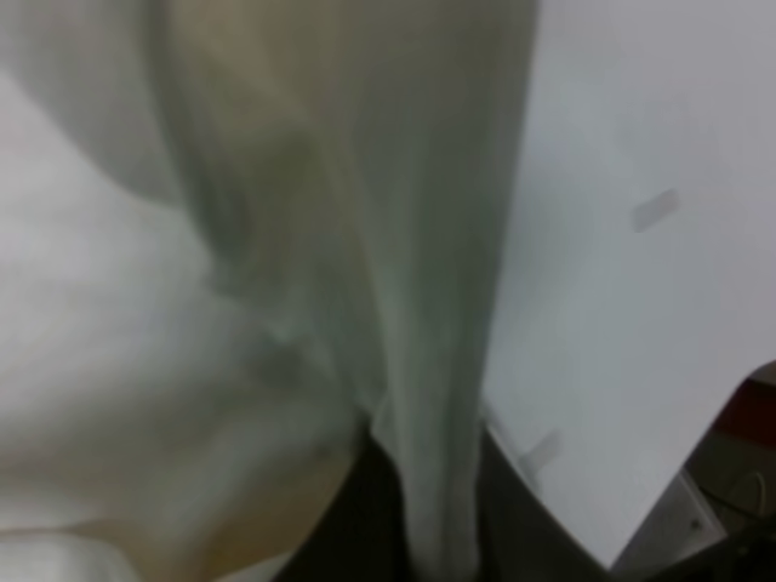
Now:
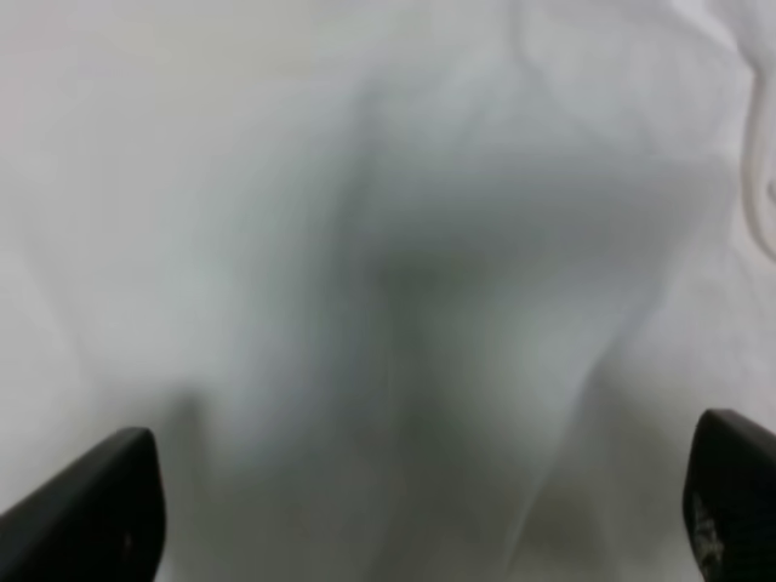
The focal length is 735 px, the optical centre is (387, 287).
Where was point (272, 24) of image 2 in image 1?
[63, 339]
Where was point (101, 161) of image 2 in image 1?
out of view
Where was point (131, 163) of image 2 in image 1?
out of view
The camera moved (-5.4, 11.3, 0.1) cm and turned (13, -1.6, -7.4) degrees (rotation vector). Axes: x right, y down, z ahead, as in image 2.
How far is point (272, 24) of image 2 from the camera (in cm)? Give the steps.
Same point in image 1: (63, 339)
Lens distortion: small
With the camera's turn undone = (63, 339) rotated by (-13, 1.6, 7.4) degrees = (61, 467)
Disparity in y = 467 − 24 = 443 px
Pixels from centre = 467 − 287 = 180 px
Depth = (focal length × move down − pixels from centre × move ahead) ÷ disparity = (735 × 11.3 − 180 × 0.1) ÷ 443 = (8305.5 − 18) ÷ 443 = 8287.5 ÷ 443 = 18.7 cm
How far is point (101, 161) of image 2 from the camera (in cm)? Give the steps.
Same point in image 1: out of view, so can't triangulate
Depth ≈ 17.2 cm
